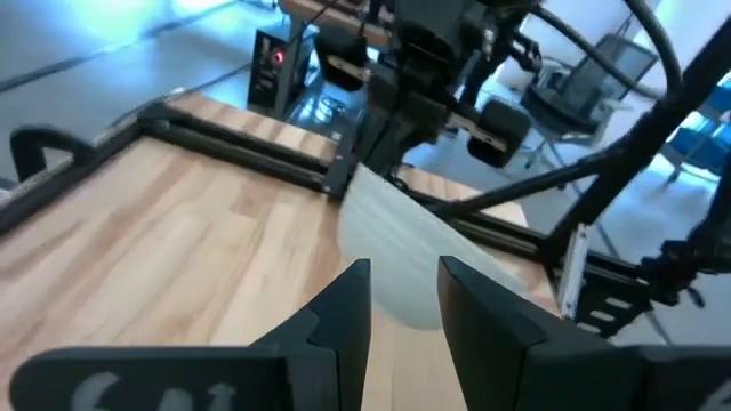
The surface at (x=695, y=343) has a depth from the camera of 208.4 centimeters.
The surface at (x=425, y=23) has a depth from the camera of 24.8 centimeters.
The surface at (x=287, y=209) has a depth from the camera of 57.5 centimeters.
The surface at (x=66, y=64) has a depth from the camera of 228.8 centimeters.
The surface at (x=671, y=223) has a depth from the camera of 339.4 centimeters.
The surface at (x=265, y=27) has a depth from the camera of 247.0 centimeters.
